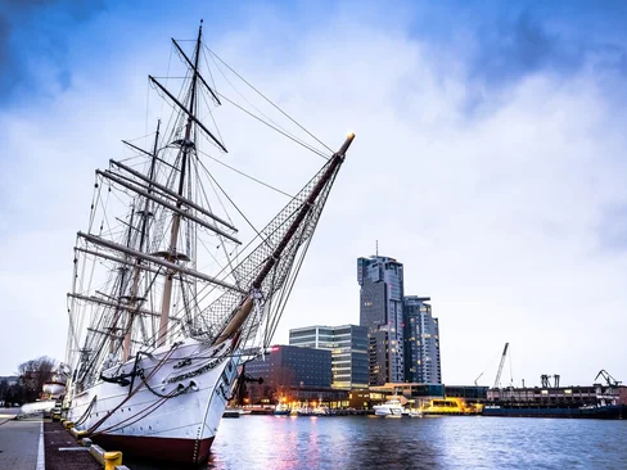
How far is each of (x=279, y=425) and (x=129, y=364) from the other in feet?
212

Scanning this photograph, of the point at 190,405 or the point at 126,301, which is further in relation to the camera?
the point at 126,301

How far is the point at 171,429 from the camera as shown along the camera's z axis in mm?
19847

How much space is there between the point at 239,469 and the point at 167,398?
8.54 m

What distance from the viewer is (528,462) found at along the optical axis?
31742 millimetres

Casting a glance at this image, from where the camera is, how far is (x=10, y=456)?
17.6 metres

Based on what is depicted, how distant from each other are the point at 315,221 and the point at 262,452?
2337 centimetres

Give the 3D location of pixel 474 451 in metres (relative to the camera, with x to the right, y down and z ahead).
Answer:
(13.96, 18.73, 39.45)

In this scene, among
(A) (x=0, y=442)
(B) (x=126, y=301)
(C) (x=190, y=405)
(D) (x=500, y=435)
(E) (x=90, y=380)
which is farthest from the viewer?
(D) (x=500, y=435)

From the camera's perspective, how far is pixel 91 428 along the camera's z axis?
2345 centimetres

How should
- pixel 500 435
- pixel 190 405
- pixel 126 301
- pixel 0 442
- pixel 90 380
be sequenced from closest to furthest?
pixel 190 405 < pixel 0 442 < pixel 90 380 < pixel 126 301 < pixel 500 435

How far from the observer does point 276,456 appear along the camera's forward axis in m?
32.8

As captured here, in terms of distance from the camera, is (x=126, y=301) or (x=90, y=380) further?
(x=126, y=301)

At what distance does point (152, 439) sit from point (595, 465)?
28.7 meters

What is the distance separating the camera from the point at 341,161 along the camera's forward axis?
19.1 m

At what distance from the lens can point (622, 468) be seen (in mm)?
29077

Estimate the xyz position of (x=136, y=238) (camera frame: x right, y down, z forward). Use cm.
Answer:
(-1636, 30, 4359)

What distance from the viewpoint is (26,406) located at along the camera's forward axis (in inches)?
2127

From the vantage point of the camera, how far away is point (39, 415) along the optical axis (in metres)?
57.6

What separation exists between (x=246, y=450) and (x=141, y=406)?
743 inches

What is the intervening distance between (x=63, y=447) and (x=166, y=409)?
550cm

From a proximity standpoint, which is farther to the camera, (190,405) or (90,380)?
(90,380)

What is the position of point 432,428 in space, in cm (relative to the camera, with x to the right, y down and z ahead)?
(2016, 3275, 7751)
